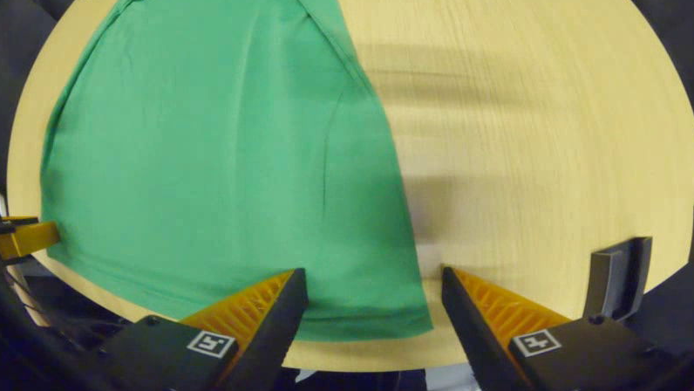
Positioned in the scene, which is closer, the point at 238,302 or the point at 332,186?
the point at 238,302

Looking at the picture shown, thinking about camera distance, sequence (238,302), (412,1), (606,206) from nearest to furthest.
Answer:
(238,302), (606,206), (412,1)

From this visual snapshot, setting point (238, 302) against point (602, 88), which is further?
point (602, 88)

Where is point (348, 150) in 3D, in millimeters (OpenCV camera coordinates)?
(1, -29, 159)

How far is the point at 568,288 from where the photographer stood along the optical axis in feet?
0.46

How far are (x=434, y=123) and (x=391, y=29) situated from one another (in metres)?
0.09

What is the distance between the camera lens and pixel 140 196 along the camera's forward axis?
0.547ft

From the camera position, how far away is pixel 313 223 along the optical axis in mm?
157

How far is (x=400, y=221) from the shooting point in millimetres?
154

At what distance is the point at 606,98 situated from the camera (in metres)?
0.14

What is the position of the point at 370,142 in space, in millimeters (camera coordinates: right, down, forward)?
(13, -34, 158)

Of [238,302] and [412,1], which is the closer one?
[238,302]

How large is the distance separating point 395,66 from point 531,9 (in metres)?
0.16

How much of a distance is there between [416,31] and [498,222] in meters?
0.15

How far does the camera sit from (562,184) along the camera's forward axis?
14.3cm

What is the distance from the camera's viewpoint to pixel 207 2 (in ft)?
0.56

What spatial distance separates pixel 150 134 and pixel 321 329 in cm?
19.3

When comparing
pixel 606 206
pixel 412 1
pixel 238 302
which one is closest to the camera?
pixel 238 302

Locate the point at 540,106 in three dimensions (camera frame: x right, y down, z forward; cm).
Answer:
(13.0, -6.4, 14.7)

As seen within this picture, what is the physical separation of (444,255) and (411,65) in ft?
0.44

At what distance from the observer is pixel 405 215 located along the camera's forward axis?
0.505 ft

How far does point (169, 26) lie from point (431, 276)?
0.31 meters

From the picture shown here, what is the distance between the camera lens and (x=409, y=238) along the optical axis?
6.02 inches
